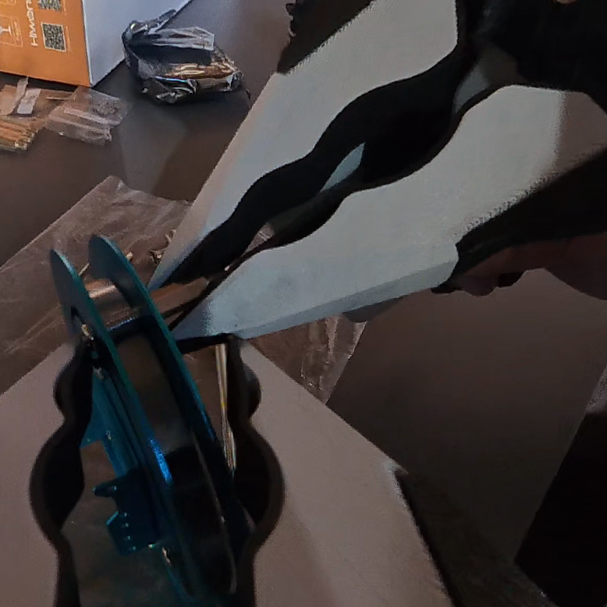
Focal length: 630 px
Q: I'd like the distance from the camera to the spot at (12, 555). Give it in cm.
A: Approximately 6.9 centimetres.
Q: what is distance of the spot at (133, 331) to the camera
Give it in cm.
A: Approximately 13.1 centimetres.
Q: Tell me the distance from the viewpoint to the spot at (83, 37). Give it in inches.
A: Approximately 16.7 inches.
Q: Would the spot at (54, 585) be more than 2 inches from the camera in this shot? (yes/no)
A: Yes.
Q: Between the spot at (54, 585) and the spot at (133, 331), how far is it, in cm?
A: Approximately 7.1 centimetres.
